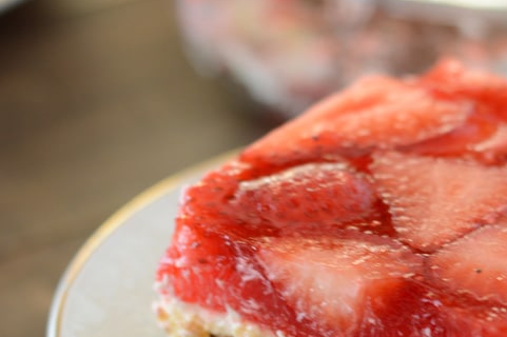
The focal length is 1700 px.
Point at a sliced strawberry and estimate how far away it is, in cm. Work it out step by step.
Position in the image: (366, 120)
Edge pixels: (246, 152), (469, 103)
Span in pixels = sqrt((469 - 246)^2 + (152 - 103)^2) = 228 px
Actual span ≈ 3.6 cm
Distance from the camera = focal length * actual span / span in pixels = 1700 * 3.6 / 228 = 26.8 cm
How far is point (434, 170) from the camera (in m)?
0.255
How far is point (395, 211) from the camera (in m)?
0.247
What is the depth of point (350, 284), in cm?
23.4
